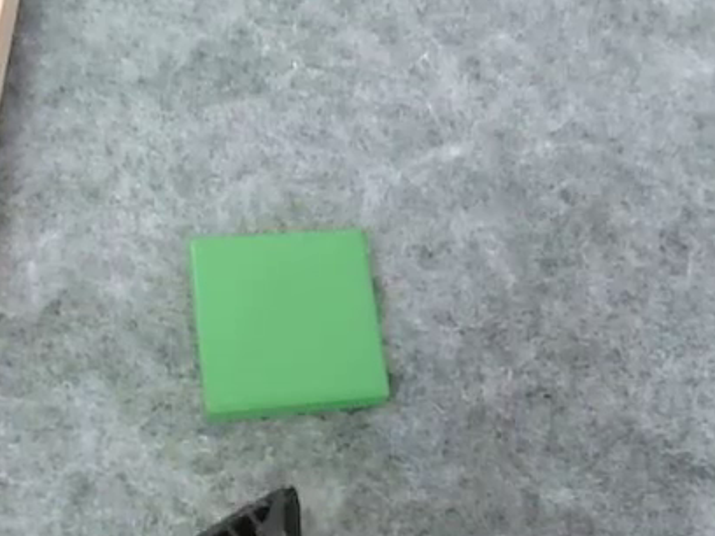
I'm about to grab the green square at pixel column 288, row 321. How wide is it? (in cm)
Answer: 3.6 cm or so.
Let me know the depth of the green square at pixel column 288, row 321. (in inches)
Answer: Somewhere near 6.2 in.
